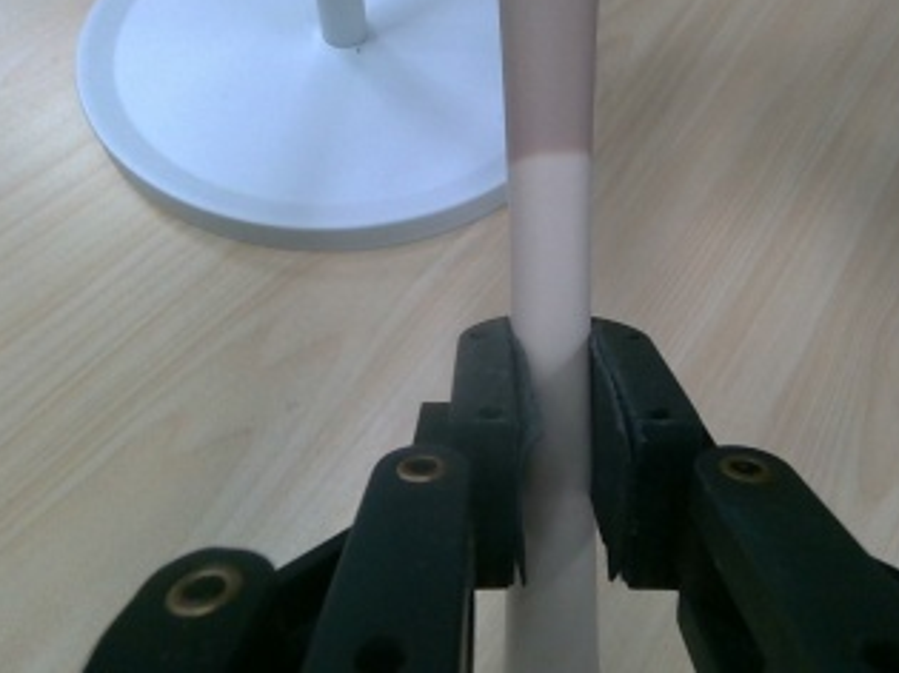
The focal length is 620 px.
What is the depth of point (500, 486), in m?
0.073
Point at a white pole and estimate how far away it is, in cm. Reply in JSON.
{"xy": [546, 337], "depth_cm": 8.7}
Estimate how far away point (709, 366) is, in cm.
21.0
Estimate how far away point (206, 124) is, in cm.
23.1
